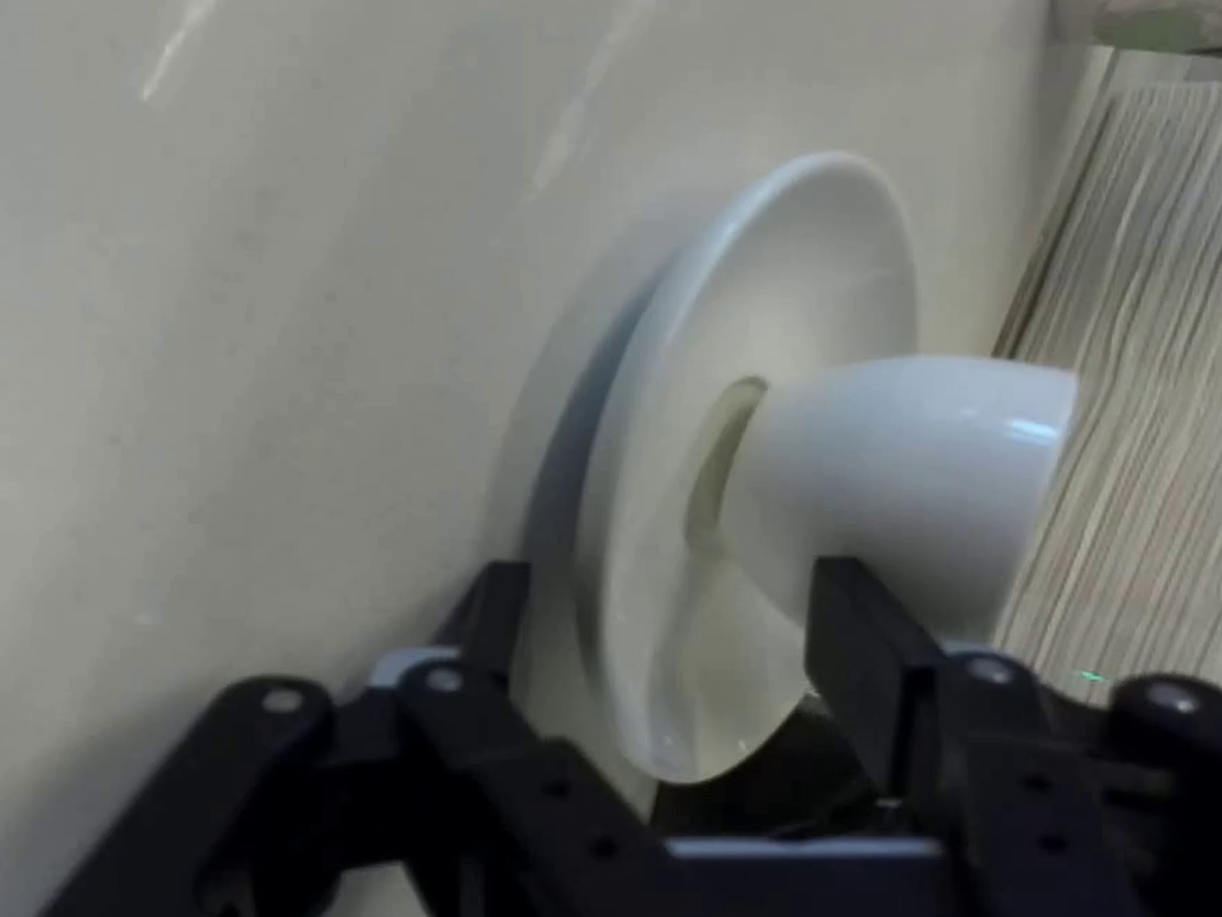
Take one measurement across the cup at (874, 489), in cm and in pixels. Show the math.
Real size: about 5.4 cm
Edges: (728, 476), (1042, 505)
Size in pixels = sqrt((1042 - 728)^2 + (505 - 476)^2) = 315 px
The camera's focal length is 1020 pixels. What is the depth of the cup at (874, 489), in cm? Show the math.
Depth = focal length * real size / size in pixels = 1020 * 5.4 / 315 = 17.5 cm
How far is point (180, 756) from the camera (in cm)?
10.8
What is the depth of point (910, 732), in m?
0.135
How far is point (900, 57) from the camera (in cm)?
22.8
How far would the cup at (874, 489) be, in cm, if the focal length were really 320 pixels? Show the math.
Depth = focal length * real size / size in pixels = 320 * 5.4 / 315 = 5.5 cm
